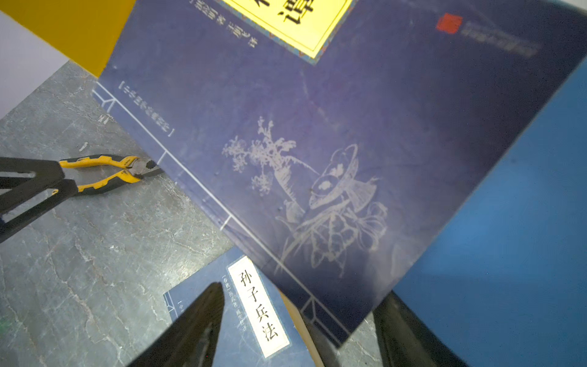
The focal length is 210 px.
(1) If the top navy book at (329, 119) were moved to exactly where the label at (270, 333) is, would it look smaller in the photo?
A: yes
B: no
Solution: A
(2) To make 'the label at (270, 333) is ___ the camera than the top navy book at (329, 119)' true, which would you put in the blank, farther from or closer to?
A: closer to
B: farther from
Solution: B
